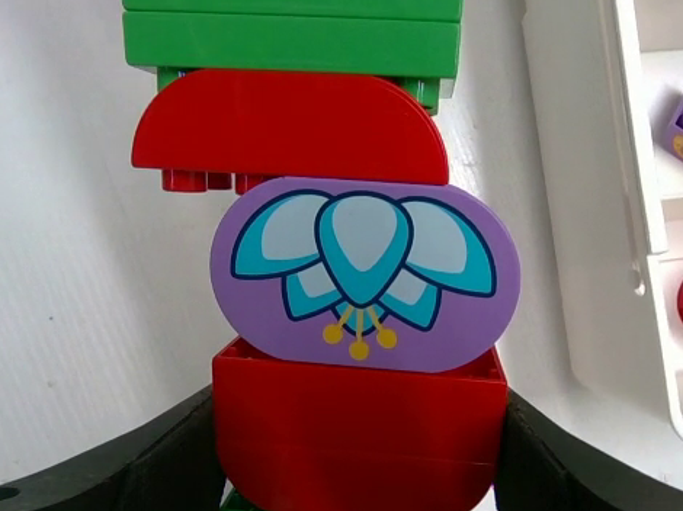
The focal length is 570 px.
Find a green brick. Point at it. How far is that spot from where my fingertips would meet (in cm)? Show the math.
Where the fingertips would meet: at (359, 395), depth: about 14.9 cm
Green brick: at (240, 41), depth: about 10.6 cm
Forward = object depth - fingertip depth = 10.6 - 14.9 = -4.3 cm
Right of the fingertips: about -2.1 cm
Down from the fingertips: about -7.1 cm
Distance = sqrt(forward^2 + right^2 + down^2) = sqrt((-4.3)^2 + (-2.1)^2 + (-7.1)^2) = 8.6 cm
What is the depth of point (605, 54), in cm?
20.1
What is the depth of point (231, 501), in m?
0.135
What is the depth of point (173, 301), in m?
0.262
